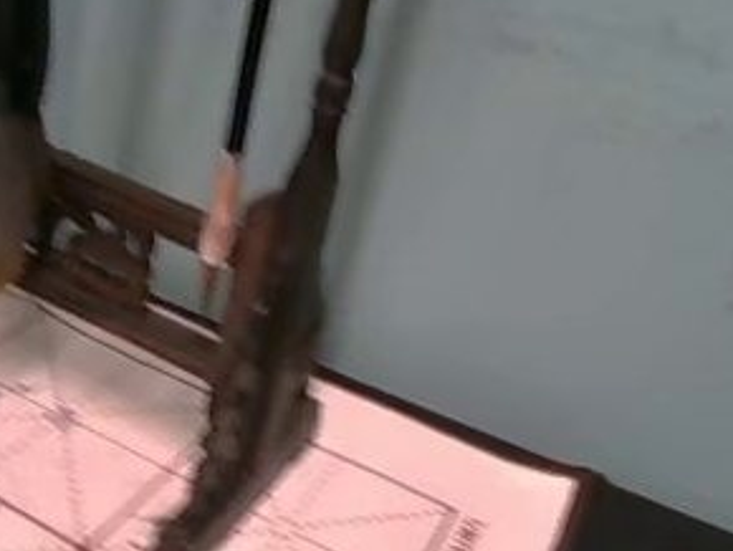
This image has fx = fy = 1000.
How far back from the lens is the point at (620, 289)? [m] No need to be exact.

about 0.40 m

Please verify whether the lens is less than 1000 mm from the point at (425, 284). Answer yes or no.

yes

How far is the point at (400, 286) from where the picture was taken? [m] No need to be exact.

about 0.44 m

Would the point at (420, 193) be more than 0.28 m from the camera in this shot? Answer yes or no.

yes

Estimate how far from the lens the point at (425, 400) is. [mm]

about 452 mm

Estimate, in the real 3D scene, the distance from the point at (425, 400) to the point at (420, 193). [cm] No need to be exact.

about 10 cm

